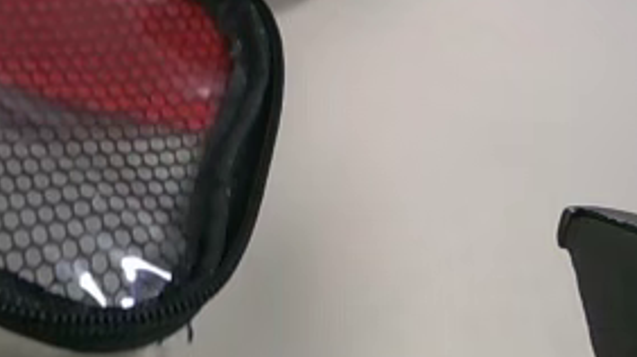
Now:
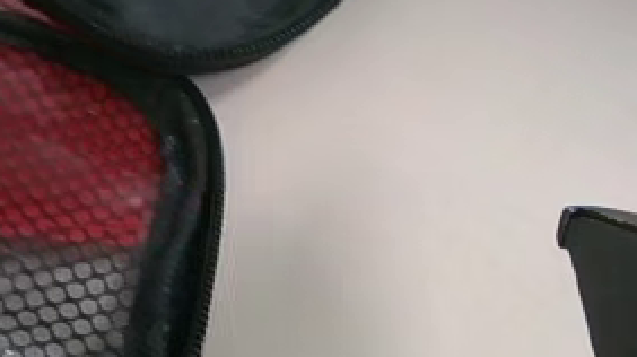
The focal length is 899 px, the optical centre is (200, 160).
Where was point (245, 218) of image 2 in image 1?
[297, 115]
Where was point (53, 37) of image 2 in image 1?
out of view
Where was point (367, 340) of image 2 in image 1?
[393, 226]
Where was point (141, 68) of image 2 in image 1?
out of view
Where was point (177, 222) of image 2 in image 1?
[240, 111]
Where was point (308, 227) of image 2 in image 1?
[351, 128]
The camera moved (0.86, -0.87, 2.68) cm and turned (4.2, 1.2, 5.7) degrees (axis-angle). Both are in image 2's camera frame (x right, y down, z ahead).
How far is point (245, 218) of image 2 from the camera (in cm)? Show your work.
In image 1: (297, 115)
Lens distortion: small
Without the rotation = (297, 115) rotated by (-4.2, -1.2, -5.7) degrees = (276, 172)
Shift in y = 172 - 218 = -46 px
Pixels from centre = 172 - 160 = 12 px
Depth = (focal length · move down - pixels from centre · move ahead) / shift = (899 · (-0.87) - 12 · 2.68) / (-46) = (-782.13 - 32.16) / (-46) = -814.29 / (-46) = 17.7 cm
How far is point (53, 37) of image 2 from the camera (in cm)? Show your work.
In image 1: out of view, so can't triangulate
Estimated depth ≈ 19.2 cm
